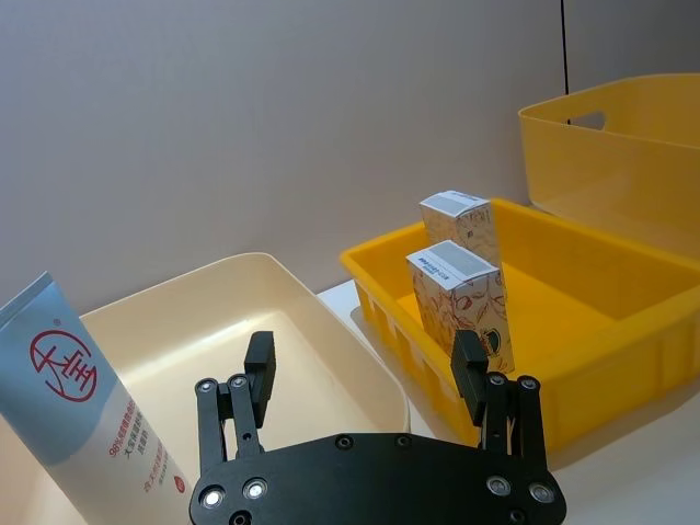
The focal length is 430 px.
Straight-line distance, point (x=123, y=239) to the cream bin at (x=318, y=362): 23 centimeters.
The distance separating point (x=22, y=115) and point (x=75, y=249) is roughly 12 centimeters.
Between point (x=132, y=458) and point (x=157, y=64), the one lying at greater depth is point (x=157, y=64).
Along the camera's viewing axis, the cream bin at (x=318, y=362) is 38 centimeters out.
Along the camera's viewing axis, point (x=313, y=169) is 47 centimeters out.
The z-distance from the camera to point (x=75, y=249) is 41 centimeters.
